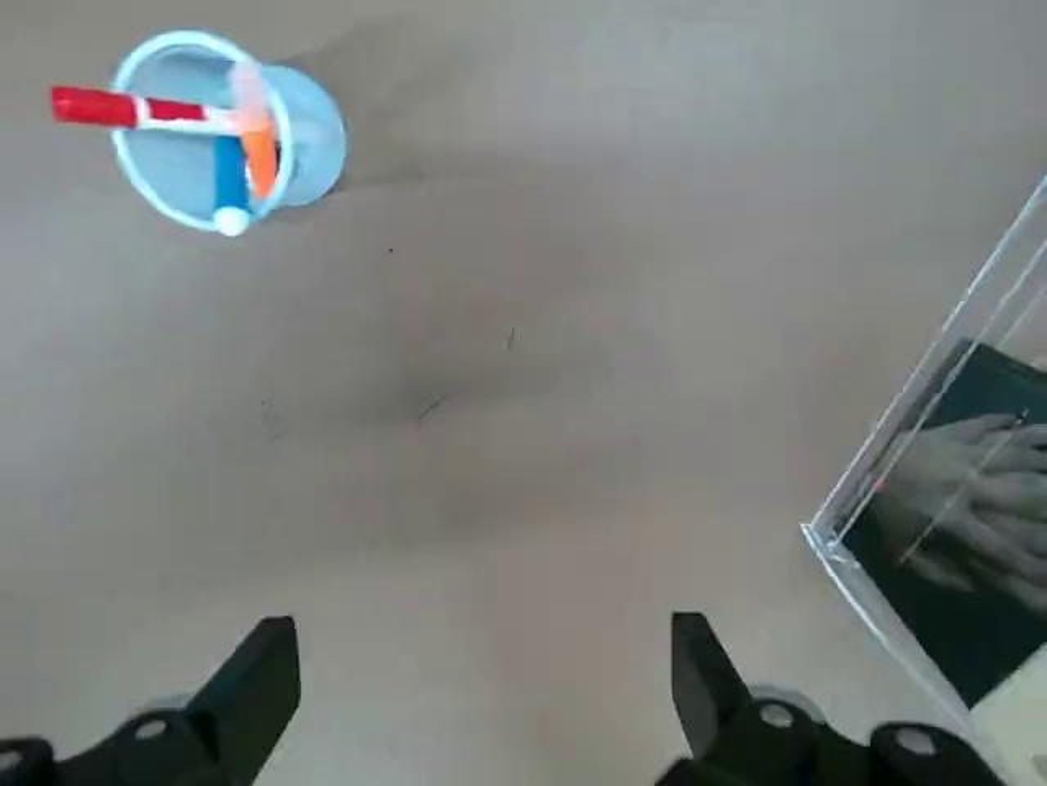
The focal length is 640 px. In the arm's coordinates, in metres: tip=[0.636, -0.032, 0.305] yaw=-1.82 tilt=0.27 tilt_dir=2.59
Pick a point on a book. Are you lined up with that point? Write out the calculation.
Book: pixel (962, 523)
Where the gripper would land: (548, 317)
Error right in the picture ≈ 0.250 m
Error up in the picture ≈ -0.101 m
Picture right, in the arm's axes = (cos(yaw), sin(yaw)) = (cos(-1.82), sin(-1.82)) = (-0.247, -0.969)
Picture up, in the arm's axes = (-sin(yaw), cos(yaw)) = (0.969, -0.247)
Move = error right × picture right + error up × picture up = 0.250 × (-0.247, -0.969) + (-0.101) × (0.969, -0.247) = (-0.160, -0.217) m
Goal = tip + move = (0.636, -0.032) + (-0.160, -0.217) = (0.476, -0.249) m
Length of the move = √((-0.160)² + (-0.217)²) = 0.270 m
Lined up (within 0.02 m)? 0.270 ≥ 0.02, so no
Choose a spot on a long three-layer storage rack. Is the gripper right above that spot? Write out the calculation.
Long three-layer storage rack: pixel (912, 429)
Where the gripper would land: (548, 317)
Error right in the picture ≈ 0.249 m
Error up in the picture ≈ -0.073 m
Picture right, in the arm's axes = (cos(yaw), sin(yaw)) = (cos(-1.82), sin(-1.82)) = (-0.247, -0.969)
Picture up, in the arm's axes = (-sin(yaw), cos(yaw)) = (0.969, -0.247)
Move = error right × picture right + error up × picture up = 0.249 × (-0.247, -0.969) + (-0.073) × (0.969, -0.247) = (-0.132, -0.223) m
Goal = tip + move = (0.636, -0.032) + (-0.132, -0.223) = (0.504, -0.255) m
Length of the move = √((-0.132)² + (-0.223)²) = 0.259 m
Lined up (within 0.02 m)? 0.259 ≥ 0.02, so no
